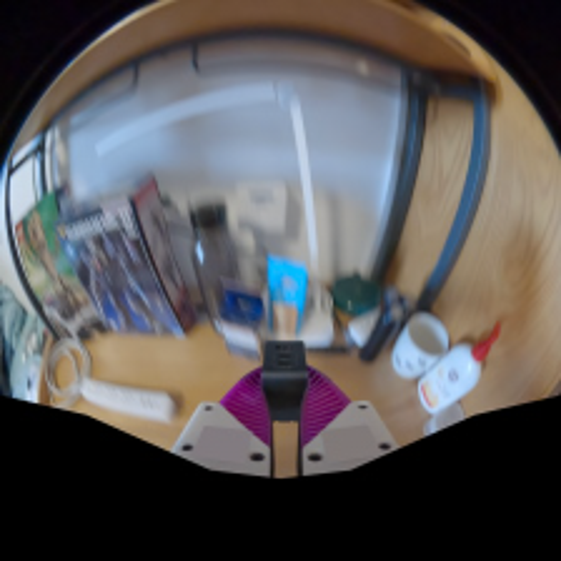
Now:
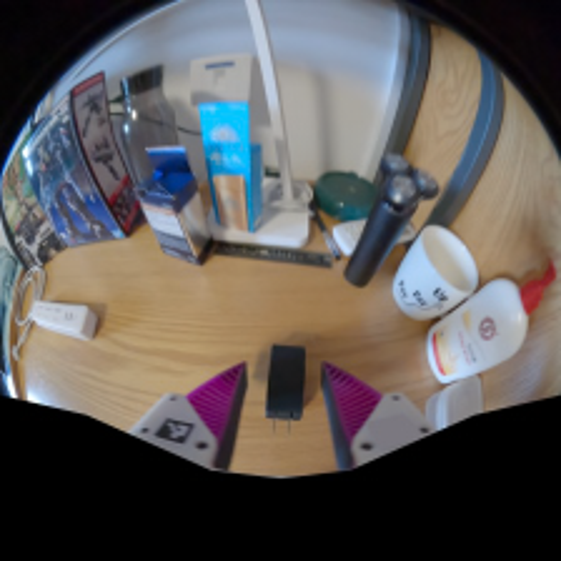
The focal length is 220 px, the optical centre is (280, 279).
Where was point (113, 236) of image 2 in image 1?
[174, 336]
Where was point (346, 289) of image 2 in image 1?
[361, 366]
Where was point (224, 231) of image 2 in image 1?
[275, 334]
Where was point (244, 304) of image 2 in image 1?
hidden
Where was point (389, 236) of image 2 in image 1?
[388, 335]
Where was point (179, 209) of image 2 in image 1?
[255, 330]
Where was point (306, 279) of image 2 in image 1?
[335, 364]
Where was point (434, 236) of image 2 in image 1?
[417, 322]
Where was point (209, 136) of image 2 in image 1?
[274, 279]
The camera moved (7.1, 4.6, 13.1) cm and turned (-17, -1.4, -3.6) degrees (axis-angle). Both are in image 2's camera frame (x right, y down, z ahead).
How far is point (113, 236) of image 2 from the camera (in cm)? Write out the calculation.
In image 1: (174, 336)
Lens distortion: too large to triangulate
Depth ≈ 28.2 cm
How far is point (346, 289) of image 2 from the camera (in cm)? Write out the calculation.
In image 1: (361, 366)
Lens distortion: too large to triangulate
Depth ≈ 26.6 cm
